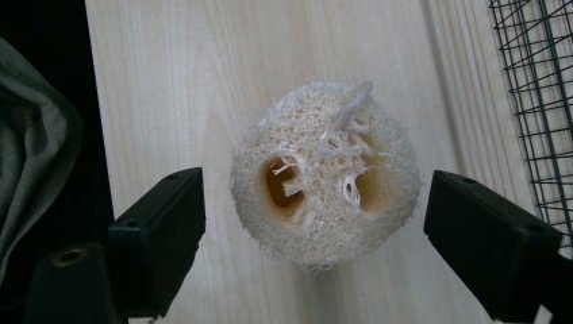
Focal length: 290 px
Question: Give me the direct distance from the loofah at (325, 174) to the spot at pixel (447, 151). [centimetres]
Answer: Close to 11.2 cm.

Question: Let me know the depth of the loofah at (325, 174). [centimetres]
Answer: That's 9.5 cm.

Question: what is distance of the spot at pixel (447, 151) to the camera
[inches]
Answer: It's 6.7 in away.

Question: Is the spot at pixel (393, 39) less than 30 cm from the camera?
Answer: Yes.

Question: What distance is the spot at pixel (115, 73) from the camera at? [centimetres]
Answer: I'd say 18.2 cm.

